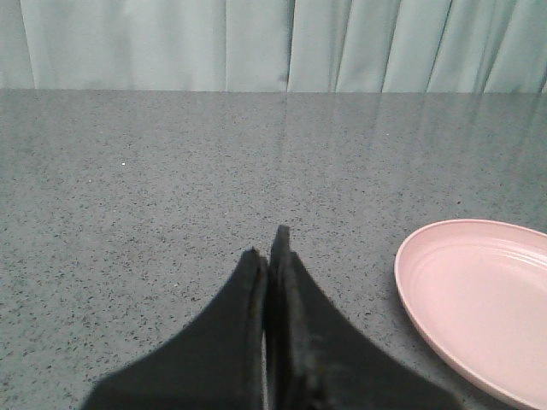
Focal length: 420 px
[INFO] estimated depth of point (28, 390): 0.256 m
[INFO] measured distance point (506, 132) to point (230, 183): 0.469 m
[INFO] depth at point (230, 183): 0.484 m
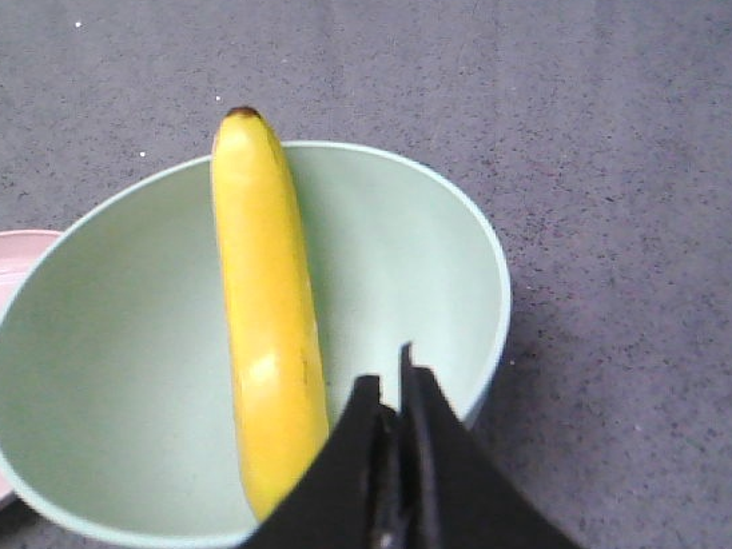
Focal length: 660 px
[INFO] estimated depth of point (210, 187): 0.324 m
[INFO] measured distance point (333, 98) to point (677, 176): 0.263 m
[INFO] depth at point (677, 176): 0.418 m
